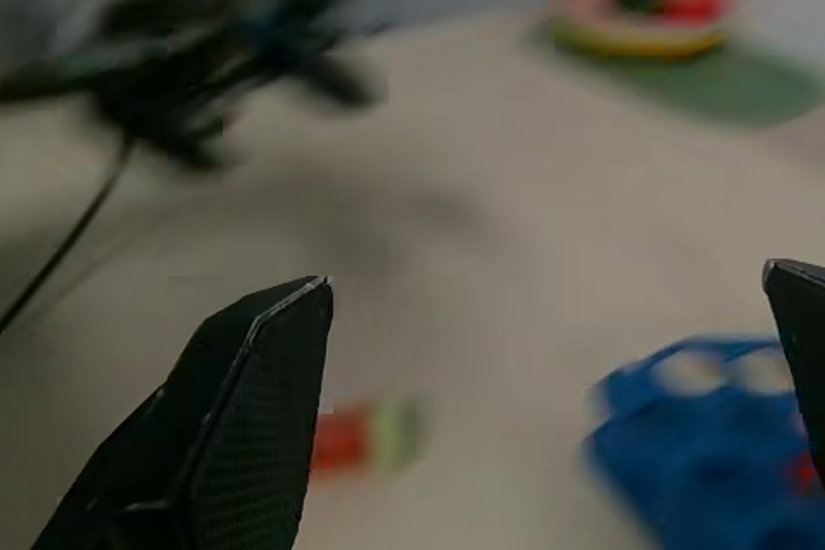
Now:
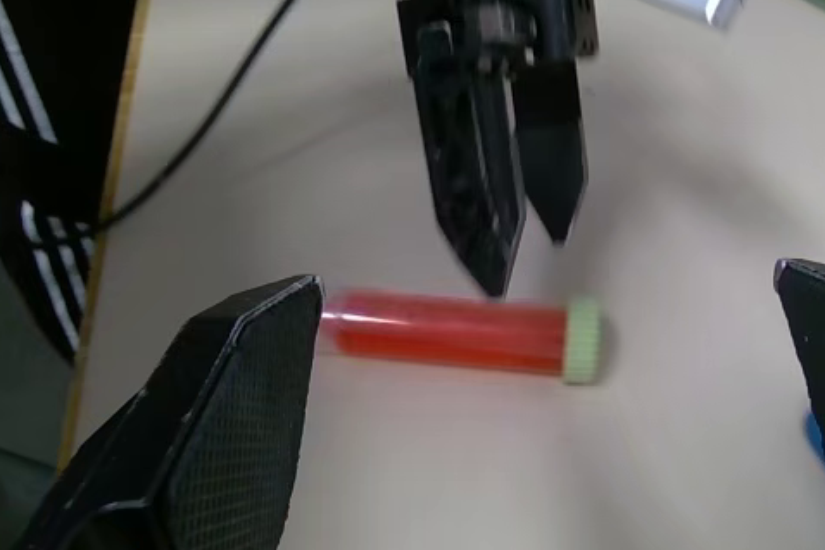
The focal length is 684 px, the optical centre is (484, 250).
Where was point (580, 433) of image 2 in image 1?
[398, 515]
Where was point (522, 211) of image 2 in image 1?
hidden
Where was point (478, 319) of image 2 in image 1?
hidden
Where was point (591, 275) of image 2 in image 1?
[392, 370]
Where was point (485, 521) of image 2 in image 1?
out of view
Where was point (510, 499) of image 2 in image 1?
out of view
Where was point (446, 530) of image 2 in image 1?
out of view
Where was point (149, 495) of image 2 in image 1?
on the gripper
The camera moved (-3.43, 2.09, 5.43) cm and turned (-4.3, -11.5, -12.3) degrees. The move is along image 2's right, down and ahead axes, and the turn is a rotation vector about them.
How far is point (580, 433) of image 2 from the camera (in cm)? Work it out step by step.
Same point in image 1: (398, 515)
Lens distortion: small
With the camera's turn undone = (398, 515) rotated by (4.3, 11.5, 12.3) degrees = (488, 446)
Disparity in x = 488 - 580 = -92 px
Pixels from centre = 488 - 484 = 4 px
Depth = (focal length * move right - pixels from centre * move ahead) / disparity = (684 * (-3.43) - 4 * 5.43) / (-92) = (-2346.12 - 21.72) / (-92) = -2367.84 / (-92) = 25.7 cm
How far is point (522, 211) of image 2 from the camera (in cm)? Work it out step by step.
Same point in image 1: hidden, so can't triangulate
Estimated depth ~ 21.9 cm
